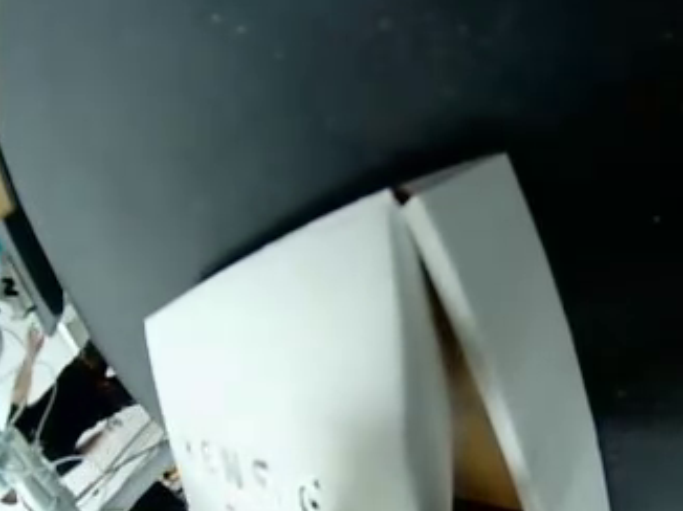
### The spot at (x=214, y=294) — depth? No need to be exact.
From the viewpoint of this photo, the spot at (x=214, y=294) is 6 in away.

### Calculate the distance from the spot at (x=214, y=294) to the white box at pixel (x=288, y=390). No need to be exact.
The 3D distance between the spot at (x=214, y=294) and the white box at pixel (x=288, y=390) comes to 2 in.

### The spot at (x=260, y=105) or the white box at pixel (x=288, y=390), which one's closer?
Of the white box at pixel (x=288, y=390) and the spot at (x=260, y=105), the camera is closer to the white box at pixel (x=288, y=390).

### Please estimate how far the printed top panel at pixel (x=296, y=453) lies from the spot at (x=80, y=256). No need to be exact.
Straight-line distance, the printed top panel at pixel (x=296, y=453) to the spot at (x=80, y=256): 17 in.

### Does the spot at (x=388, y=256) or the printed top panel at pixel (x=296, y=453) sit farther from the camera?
Of the spot at (x=388, y=256) and the printed top panel at pixel (x=296, y=453), the one sitting further away is the printed top panel at pixel (x=296, y=453).

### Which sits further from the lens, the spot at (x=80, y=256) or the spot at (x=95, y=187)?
Comparing the spot at (x=95, y=187) with the spot at (x=80, y=256), the object at greater depth is the spot at (x=80, y=256).

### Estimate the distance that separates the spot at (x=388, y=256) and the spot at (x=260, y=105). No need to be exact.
From the spot at (x=388, y=256) to the spot at (x=260, y=105) it is 4 in.

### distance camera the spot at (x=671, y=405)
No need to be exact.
The spot at (x=671, y=405) sits 3 in from the camera.

